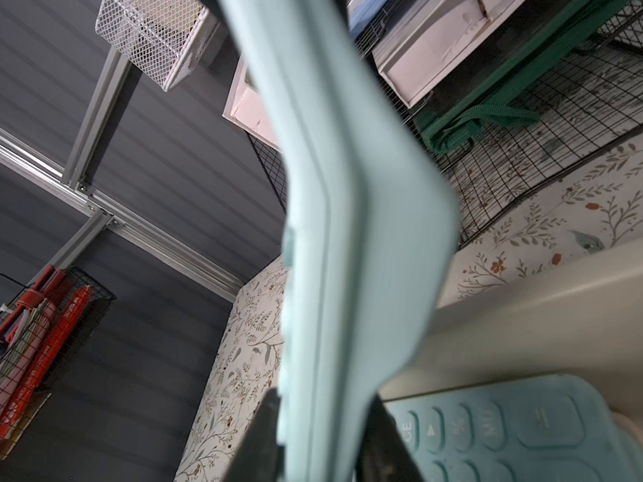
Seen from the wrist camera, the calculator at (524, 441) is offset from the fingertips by 3.1 in to the right.
